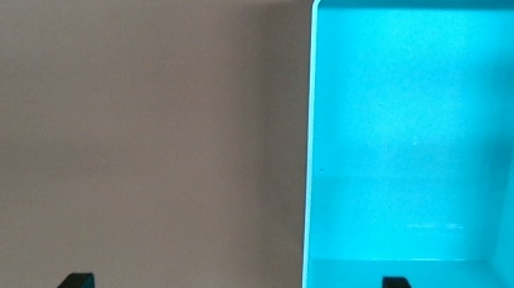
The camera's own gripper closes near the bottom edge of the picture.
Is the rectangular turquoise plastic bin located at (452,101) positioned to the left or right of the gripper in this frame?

right

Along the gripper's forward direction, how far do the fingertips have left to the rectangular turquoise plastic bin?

13.6 in

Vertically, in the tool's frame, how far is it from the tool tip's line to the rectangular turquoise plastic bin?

up 1.1 in

